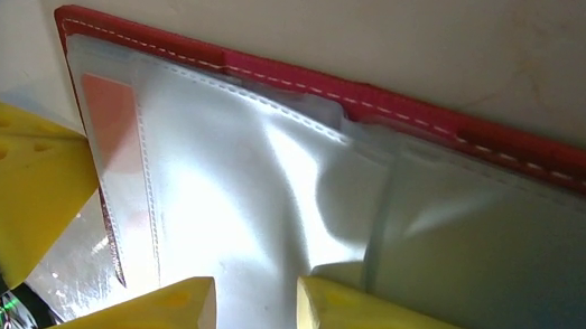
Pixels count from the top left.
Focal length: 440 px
In the gripper's frame, the orange credit cards @ (109, 113) sits relative to its pointing line, up or down, at 3 cm up.
Compared with the fingertips, the orange credit cards @ (109, 113) sits off to the side by 4 cm left.
The gripper's remaining advance to be level with the orange credit cards @ (109, 113) is 3 cm.
